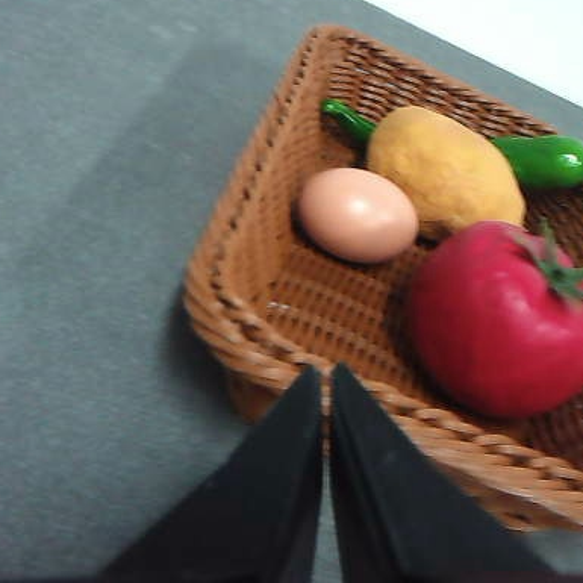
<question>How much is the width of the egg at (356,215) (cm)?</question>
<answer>6.0</answer>
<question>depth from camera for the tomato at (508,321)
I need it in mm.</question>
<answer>252</answer>
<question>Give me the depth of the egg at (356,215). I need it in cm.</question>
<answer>31.0</answer>
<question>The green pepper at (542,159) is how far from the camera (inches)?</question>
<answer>15.7</answer>
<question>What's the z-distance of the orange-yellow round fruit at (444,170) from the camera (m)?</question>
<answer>0.344</answer>
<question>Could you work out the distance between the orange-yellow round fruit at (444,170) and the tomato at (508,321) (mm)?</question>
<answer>111</answer>
